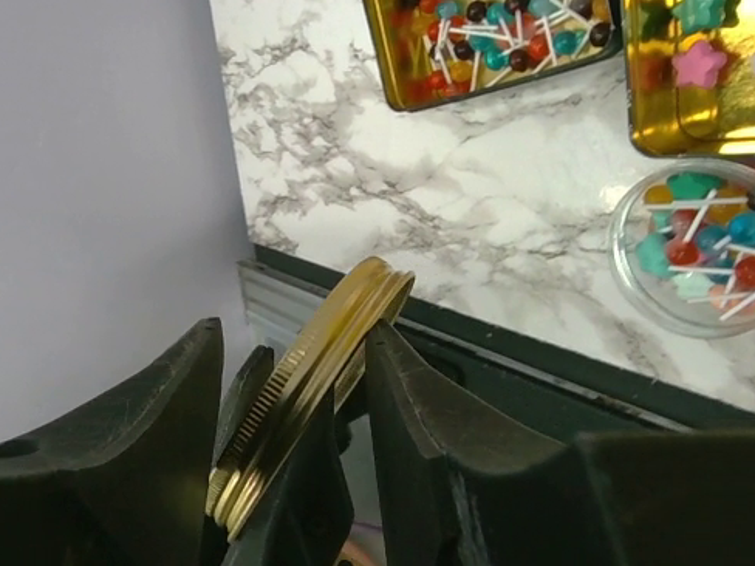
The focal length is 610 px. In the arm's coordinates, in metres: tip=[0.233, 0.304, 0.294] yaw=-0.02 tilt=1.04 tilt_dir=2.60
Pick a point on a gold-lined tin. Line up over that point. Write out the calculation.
Gold-lined tin: pixel (752, 115)
Spot straight below the gripper: (397, 296)
Gap right in the picture ~ -0.013 m, after correcting for the viewing angle (in raw pixels, the point is right of the landing spot)
Gap up in the picture ~ 0.018 m
Picture right, in the arm's axes = (cos(yaw), sin(yaw)) = (cos(-0.02), sin(-0.02)) = (1.000, -0.020)
Picture up, in the arm's axes = (-sin(yaw), cos(yaw)) = (0.020, 1.000)
Move = gap right * picture right + gap up * picture up = -0.013 * (1.000, -0.020) + 0.018 * (0.020, 1.000) = (-0.013, 0.018) m
New position = tip + move = (0.233, 0.304) + (-0.013, 0.018) = (0.220, 0.322) m
Length of the move = sqrt((-0.013)**2 + 0.018**2) = 0.022 m
Lined up before moving (within 0.02 m)? 0.022 >= 0.02, so no
